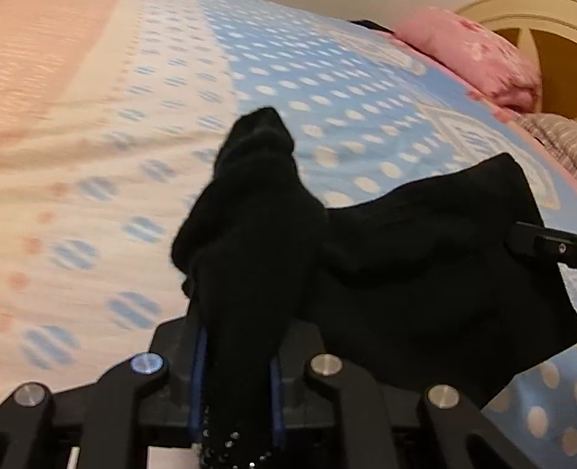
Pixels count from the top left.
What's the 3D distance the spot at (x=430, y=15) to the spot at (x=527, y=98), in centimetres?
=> 49.7
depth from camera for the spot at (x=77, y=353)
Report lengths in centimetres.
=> 17.8
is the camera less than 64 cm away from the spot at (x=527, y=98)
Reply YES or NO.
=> NO
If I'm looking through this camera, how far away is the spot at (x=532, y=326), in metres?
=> 0.203
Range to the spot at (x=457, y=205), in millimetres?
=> 216
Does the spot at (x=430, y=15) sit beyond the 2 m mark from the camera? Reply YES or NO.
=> NO
